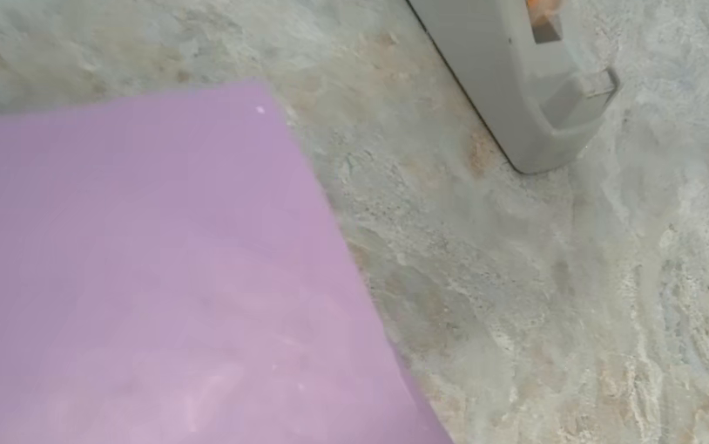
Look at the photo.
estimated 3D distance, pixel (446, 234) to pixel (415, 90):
6.7cm
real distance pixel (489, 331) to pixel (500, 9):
13.0cm
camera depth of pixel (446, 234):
24.2cm
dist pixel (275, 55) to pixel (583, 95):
12.6cm
